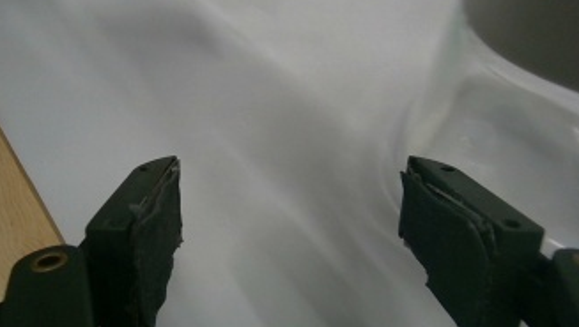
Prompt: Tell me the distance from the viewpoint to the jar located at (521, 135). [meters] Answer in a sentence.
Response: The z-distance from the camera to the jar located at (521, 135) is 0.151 m.

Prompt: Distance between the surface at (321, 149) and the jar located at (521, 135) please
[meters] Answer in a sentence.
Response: Between the surface at (321, 149) and the jar located at (521, 135), the distance is 0.075 m.

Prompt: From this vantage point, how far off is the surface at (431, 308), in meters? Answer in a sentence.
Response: From where the picture was taken, the surface at (431, 308) is about 0.119 m away.

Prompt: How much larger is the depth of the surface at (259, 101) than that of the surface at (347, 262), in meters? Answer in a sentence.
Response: Measured from the camera, the surface at (259, 101) sits behind the surface at (347, 262) by 0.035 m.

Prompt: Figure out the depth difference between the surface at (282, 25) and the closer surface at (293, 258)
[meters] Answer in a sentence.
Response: The difference in camera distance, the surface at (282, 25) minus the surface at (293, 258), is 0.061 m.

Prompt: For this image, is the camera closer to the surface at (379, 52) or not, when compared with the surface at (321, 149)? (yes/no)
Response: No.

